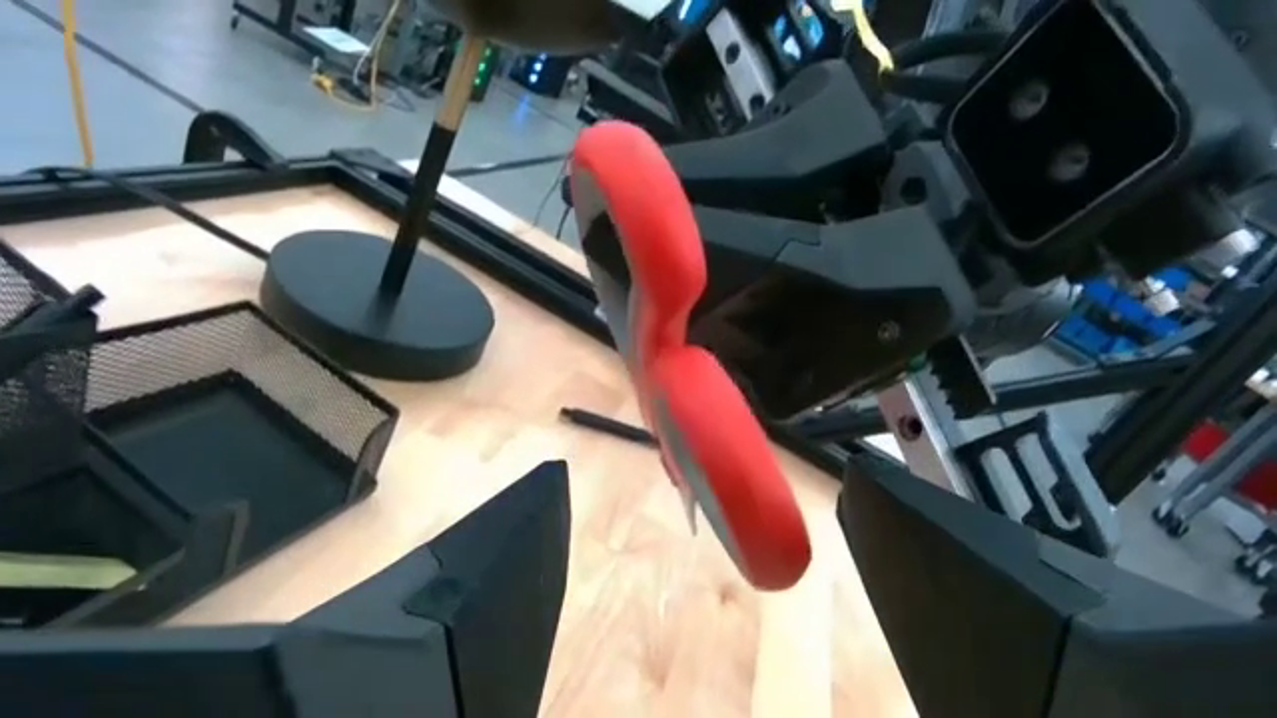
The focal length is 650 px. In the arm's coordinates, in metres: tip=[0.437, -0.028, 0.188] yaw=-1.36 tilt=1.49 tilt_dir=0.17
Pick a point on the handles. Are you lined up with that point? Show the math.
Handles: pixel (679, 342)
Going straight down, the gripper lands: below the picture
Gap right in the picture: about -0.018 m
Gap up in the picture: about -0.006 m, after correcting for the viewing angle (in raw pixels, the point is above the landing spot)
Picture right, in the arm's axes = (cos(yaw), sin(yaw)) = (cos(-1.36), sin(-1.36)) = (0.209, -0.978)
Picture up, in the arm's axes = (-sin(yaw), cos(yaw)) = (0.978, 0.209)
Move = gap right * picture right + gap up * picture up = -0.018 * (0.209, -0.978) + (-0.006) * (0.978, 0.209) = (-0.010, 0.016) m
Goal = tip + move = (0.437, -0.028) + (-0.010, 0.016) = (0.427, -0.012) m
Distance to move = sqrt((-0.010)^2 + 0.016^2) = 0.019 m
Lined up (within 0.02 m)? 0.019 < 0.02, so yes
